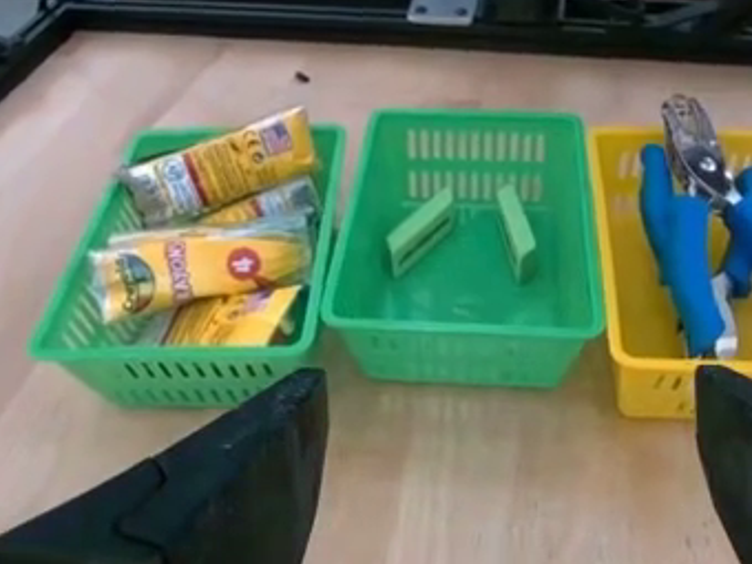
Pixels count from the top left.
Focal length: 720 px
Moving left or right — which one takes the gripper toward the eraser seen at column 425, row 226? Left
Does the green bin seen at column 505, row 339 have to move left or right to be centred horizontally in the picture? Left
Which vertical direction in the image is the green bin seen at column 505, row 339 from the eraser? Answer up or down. Down
